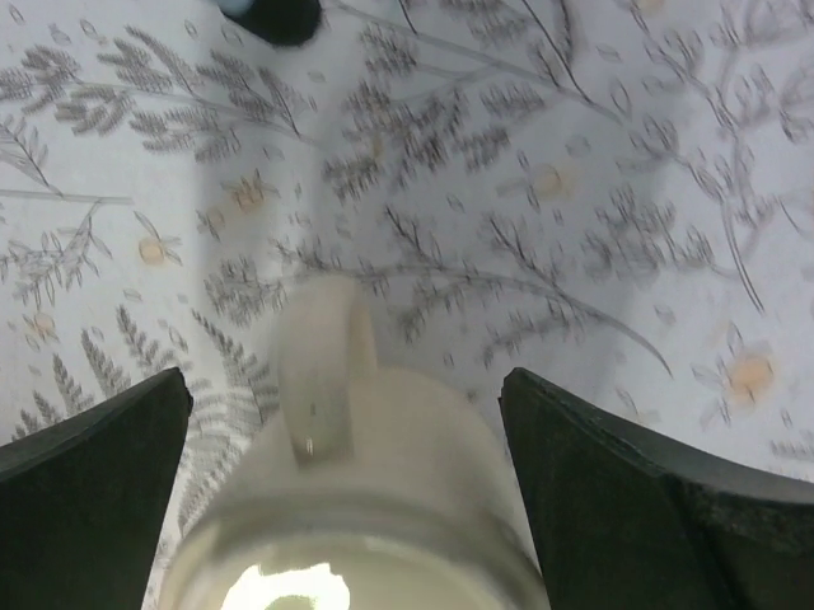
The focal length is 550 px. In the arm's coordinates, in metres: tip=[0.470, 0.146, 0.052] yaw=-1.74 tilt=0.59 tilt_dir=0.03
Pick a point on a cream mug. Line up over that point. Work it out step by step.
Cream mug: at (365, 517)
Where the gripper would land: (343, 378)
Error right in the picture ≈ 0.011 m
Error up in the picture ≈ -0.011 m
Picture right, in the arm's axes = (cos(yaw), sin(yaw)) = (cos(-1.74), sin(-1.74)) = (-0.168, -0.986)
Picture up, in the arm's axes = (-sin(yaw), cos(yaw)) = (0.986, -0.168)
Move = error right × picture right + error up × picture up = 0.011 × (-0.168, -0.986) + (-0.011) × (0.986, -0.168) = (-0.013, -0.009) m
New position = tip + move = (0.470, 0.146) + (-0.013, -0.009) = (0.457, 0.137) m
Distance to move = √((-0.013)² + (-0.009)²) = 0.016 m
Lined up before moving (within 0.02 m)? 0.016 < 0.02, so yes
